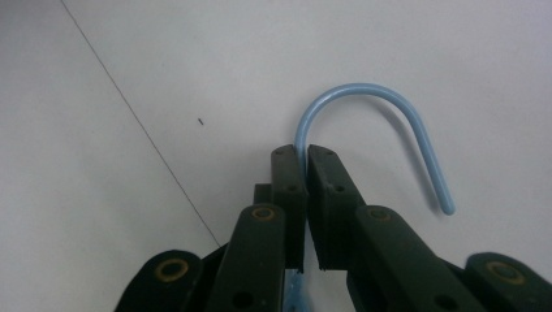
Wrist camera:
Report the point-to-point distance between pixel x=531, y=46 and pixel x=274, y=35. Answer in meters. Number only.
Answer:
0.105
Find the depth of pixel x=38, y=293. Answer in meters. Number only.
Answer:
0.109
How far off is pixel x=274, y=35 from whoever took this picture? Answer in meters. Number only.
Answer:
0.118
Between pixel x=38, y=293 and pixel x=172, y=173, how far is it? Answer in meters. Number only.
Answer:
0.069
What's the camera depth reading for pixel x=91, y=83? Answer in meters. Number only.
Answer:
0.118
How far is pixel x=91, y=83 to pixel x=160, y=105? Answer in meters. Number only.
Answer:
0.031
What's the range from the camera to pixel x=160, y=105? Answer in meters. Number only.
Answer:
0.116
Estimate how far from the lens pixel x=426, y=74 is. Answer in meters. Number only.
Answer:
0.115
